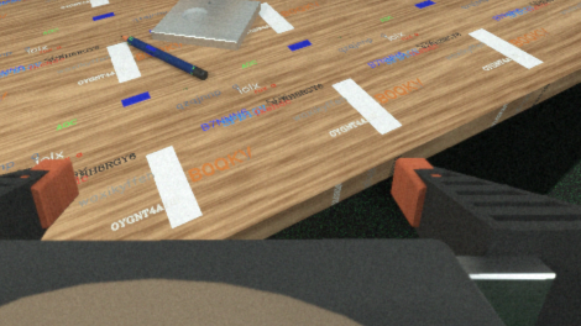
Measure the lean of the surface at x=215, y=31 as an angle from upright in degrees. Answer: 90 degrees.
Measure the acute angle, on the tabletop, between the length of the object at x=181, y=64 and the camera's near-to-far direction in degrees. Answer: 57 degrees.
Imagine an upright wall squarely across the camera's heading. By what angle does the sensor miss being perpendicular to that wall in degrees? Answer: 38 degrees.
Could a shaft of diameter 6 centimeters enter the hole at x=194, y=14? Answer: Nope.
